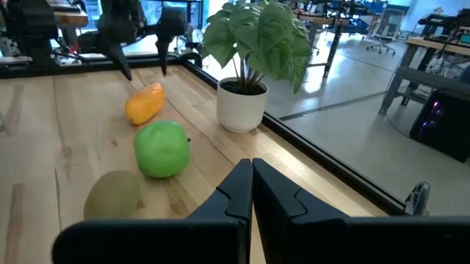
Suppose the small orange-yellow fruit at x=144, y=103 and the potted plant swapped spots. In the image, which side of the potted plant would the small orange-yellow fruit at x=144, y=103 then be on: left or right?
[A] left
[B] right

B

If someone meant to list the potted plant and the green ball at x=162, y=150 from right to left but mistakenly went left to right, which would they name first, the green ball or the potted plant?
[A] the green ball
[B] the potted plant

A

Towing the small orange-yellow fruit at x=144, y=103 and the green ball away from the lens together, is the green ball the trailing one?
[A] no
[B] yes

B

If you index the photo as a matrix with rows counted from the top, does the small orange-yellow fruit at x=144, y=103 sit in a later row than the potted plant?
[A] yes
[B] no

A

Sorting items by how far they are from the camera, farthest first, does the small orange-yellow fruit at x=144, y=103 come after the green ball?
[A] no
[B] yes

A

